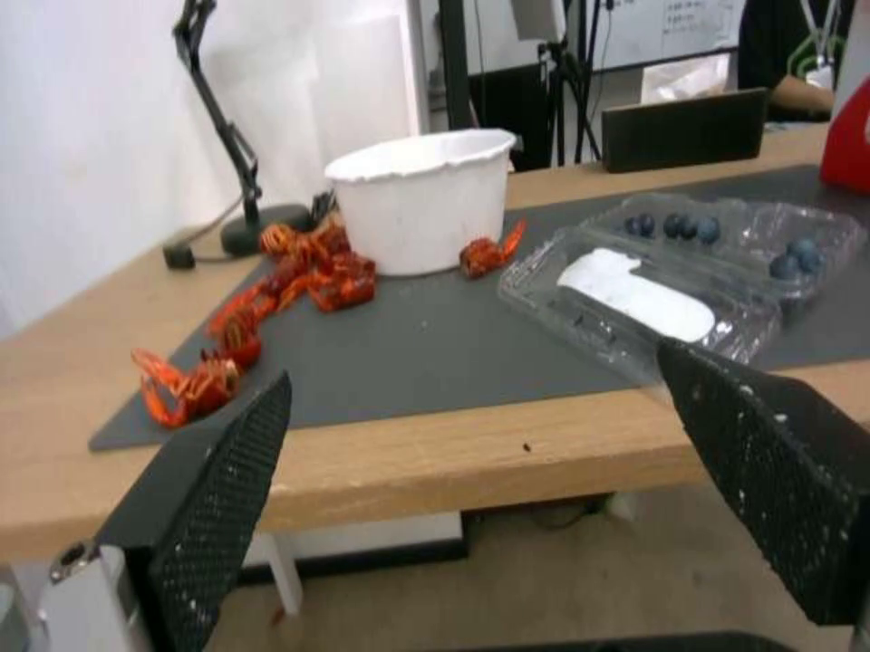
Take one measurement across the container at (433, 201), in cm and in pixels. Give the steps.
Real span: about 17.8 cm
Opposite edges: (344, 217), (505, 190)
Span in the image = sqrt((505 - 344)^2 + (217 - 190)^2) = 163 px
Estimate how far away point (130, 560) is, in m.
0.066
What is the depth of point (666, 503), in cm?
125.9
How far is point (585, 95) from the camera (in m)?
1.896
